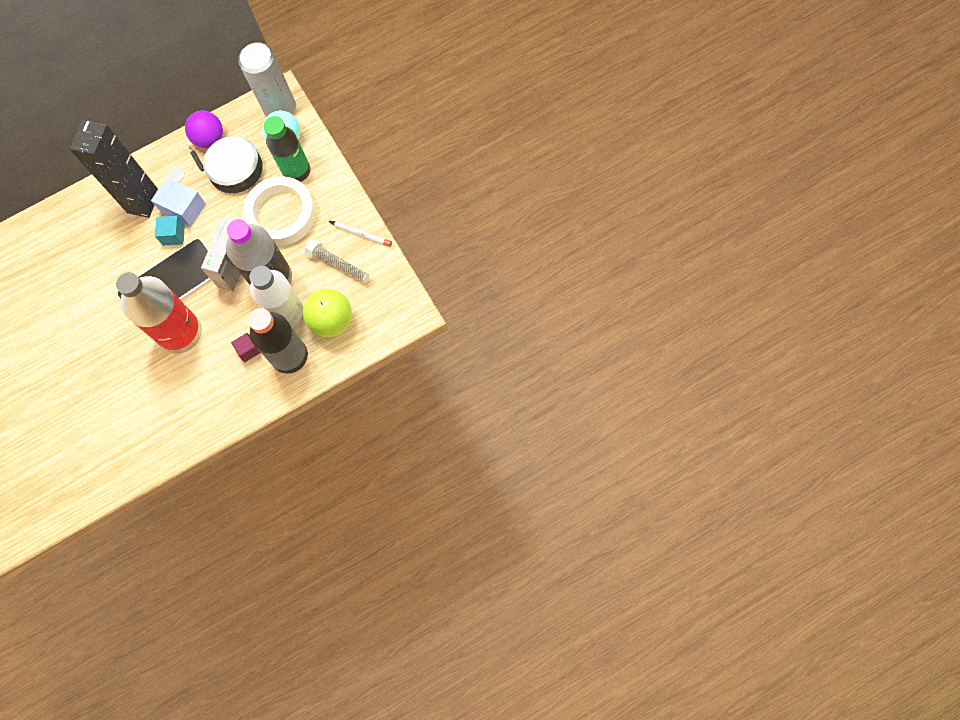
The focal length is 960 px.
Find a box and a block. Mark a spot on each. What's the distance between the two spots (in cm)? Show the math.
Box: at (114, 167), depth ≈ 135.2 cm
Block: at (245, 347), depth ≈ 136.3 cm
Difference in the image plane ≈ 31.2 cm
Depth difference = 136.3 - 135.2 = 1.1 cm
Total distance = √(difference in the image plane² + depth difference²) = √(31.2² + 1.1²) = 31.2 cm
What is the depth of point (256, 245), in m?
1.300
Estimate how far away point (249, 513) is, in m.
2.022
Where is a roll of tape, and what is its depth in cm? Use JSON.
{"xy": [276, 188], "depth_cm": 145.7}
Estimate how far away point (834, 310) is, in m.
2.068
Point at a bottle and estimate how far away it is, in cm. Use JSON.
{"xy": [286, 149], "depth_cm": 139.0}
